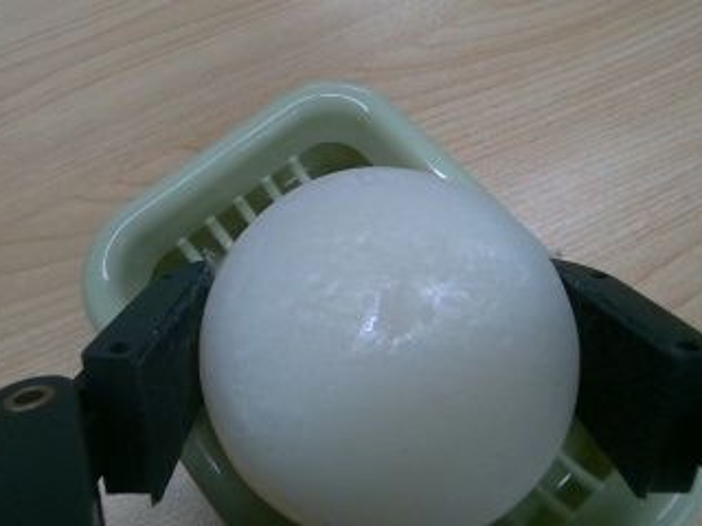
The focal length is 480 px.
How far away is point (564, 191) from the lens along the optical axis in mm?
144

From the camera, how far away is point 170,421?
73 mm

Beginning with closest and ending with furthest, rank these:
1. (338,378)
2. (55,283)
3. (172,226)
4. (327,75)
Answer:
(338,378), (172,226), (55,283), (327,75)

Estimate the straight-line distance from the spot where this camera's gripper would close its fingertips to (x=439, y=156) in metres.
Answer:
0.04

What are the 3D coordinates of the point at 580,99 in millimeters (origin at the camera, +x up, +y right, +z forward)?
(52, 73, 155)

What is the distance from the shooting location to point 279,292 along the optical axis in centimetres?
7.2

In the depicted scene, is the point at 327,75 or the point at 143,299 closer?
the point at 143,299

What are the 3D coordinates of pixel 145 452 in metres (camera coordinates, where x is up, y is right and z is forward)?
(-0.027, -0.029, 0.066)

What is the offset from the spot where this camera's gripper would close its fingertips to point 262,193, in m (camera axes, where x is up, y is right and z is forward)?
(0.024, -0.027, 0.005)

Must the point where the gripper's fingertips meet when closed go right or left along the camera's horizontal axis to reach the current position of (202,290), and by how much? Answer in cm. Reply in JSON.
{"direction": "left", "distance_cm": 3.2}

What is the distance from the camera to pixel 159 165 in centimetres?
14.2

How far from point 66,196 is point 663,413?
152 millimetres

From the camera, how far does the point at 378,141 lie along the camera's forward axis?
0.12m

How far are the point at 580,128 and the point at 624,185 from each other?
2.2cm

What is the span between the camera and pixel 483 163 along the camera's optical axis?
146 mm

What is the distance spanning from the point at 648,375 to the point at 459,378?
0.03 m

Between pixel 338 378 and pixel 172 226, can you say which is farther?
pixel 172 226

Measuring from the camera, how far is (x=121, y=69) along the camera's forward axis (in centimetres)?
15.3

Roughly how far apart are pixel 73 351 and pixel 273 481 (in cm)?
8.4

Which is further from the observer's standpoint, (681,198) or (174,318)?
(681,198)

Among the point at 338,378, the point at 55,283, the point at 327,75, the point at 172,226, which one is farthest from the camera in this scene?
the point at 327,75

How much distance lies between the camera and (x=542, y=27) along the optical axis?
6.46 inches

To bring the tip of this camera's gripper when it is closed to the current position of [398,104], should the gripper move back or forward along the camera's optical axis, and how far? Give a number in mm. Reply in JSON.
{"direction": "forward", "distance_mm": 39}

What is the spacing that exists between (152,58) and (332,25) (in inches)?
2.43

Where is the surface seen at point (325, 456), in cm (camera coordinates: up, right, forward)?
(-2.7, -0.4, 6.6)

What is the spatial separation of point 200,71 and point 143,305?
0.11 m

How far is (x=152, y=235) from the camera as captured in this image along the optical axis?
0.10 meters
